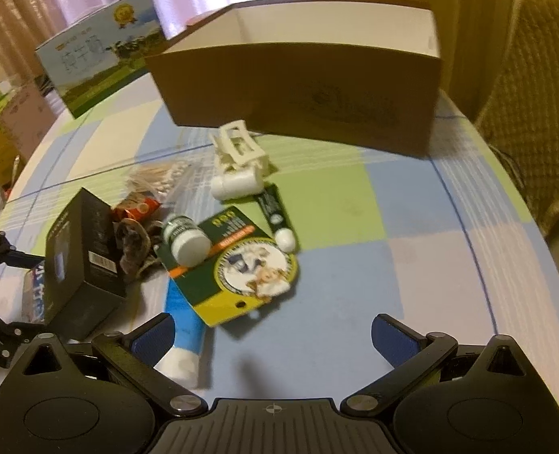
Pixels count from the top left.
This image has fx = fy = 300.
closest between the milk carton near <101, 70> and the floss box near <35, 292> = The floss box.
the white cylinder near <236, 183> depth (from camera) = 11.1 inches.
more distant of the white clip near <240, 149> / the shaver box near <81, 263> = The white clip.
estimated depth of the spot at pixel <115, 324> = 9.2 inches.
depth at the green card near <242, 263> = 9.5 inches.
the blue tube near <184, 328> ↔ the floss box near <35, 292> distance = 7.6 inches.
